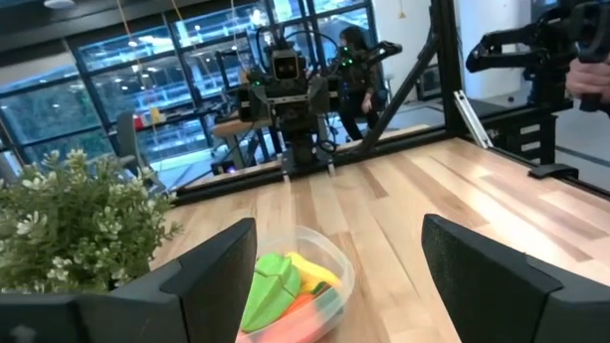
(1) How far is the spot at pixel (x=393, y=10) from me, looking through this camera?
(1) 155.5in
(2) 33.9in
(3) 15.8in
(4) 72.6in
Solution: (1)
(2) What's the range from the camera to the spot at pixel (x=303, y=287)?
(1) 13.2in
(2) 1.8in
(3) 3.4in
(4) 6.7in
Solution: (1)
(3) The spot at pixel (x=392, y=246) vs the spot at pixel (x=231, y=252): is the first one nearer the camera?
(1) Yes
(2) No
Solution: (2)
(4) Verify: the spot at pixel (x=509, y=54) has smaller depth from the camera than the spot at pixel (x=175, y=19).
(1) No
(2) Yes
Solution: (2)
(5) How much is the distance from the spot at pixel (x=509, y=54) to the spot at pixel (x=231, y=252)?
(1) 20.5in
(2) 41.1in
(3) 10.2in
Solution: (2)
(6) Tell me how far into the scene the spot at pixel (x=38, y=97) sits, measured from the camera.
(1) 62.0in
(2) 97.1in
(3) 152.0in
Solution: (3)
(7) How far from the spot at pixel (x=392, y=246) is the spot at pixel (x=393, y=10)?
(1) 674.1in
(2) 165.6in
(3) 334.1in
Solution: (2)
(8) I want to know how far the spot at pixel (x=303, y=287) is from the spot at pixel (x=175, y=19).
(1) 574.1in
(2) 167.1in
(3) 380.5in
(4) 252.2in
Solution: (2)
